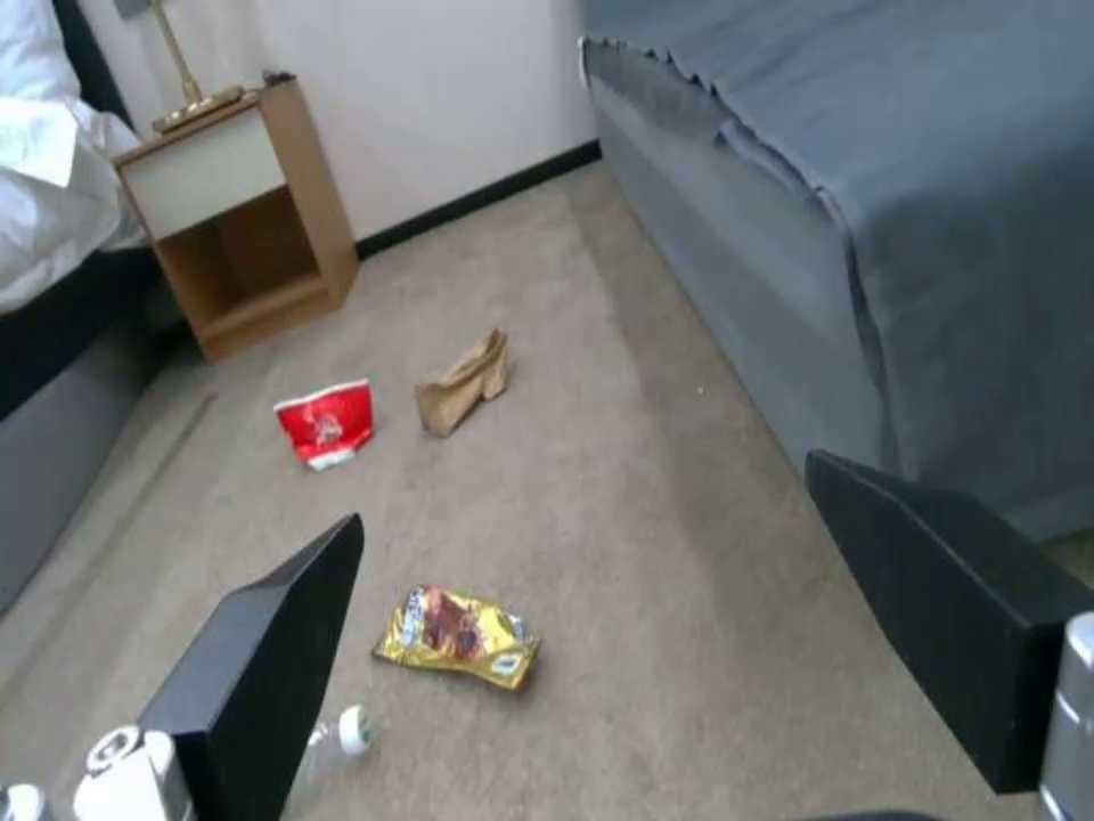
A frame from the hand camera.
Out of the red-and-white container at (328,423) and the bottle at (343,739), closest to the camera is the bottle.
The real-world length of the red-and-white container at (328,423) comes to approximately 14.1cm.
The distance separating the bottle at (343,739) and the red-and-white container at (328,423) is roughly 51.1cm.
